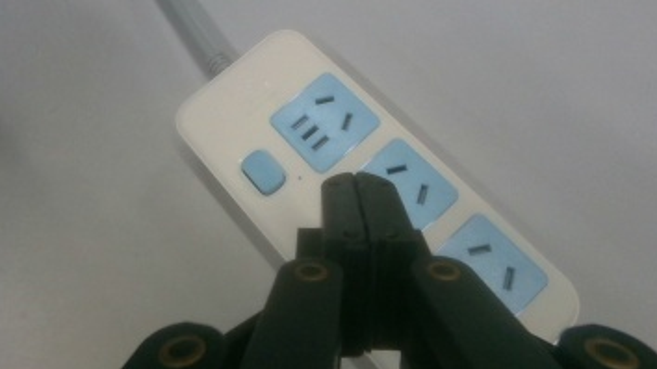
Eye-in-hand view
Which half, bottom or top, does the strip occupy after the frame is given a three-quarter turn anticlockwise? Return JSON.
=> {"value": "top"}
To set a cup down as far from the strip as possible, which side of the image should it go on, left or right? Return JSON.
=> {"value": "right"}
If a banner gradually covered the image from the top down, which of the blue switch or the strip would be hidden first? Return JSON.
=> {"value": "the strip"}
